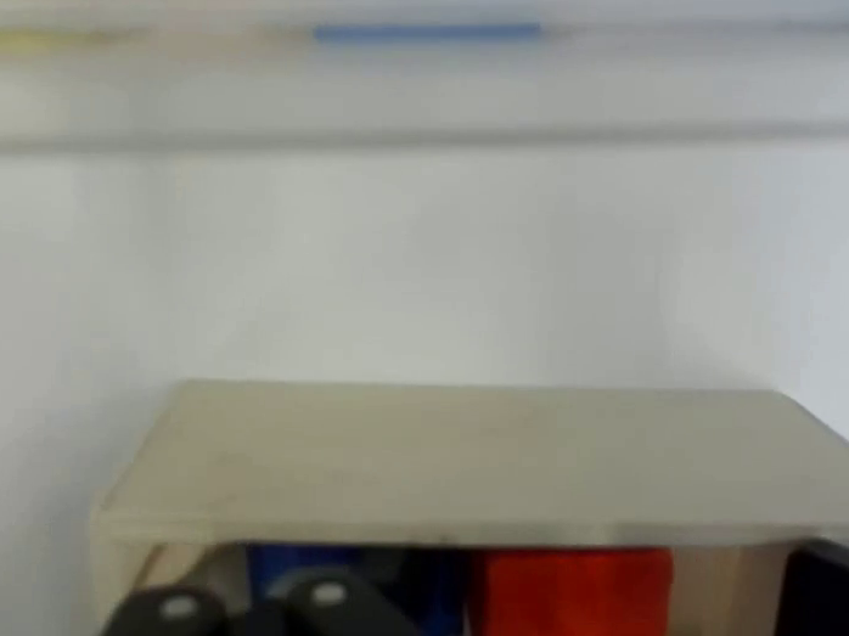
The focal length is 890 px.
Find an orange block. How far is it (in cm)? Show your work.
Position in the image: (569, 604)
Endpoints: (472, 631), (664, 631)
Size in the image = 664 - 472 = 192 px
Real size ≈ 3.6 cm
Distance from the camera = focal length × real size / size in the image = 890 × 3.6 / 192 = 16.7 cm
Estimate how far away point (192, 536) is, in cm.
14.2
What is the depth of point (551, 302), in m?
0.181
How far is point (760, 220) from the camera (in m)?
0.178
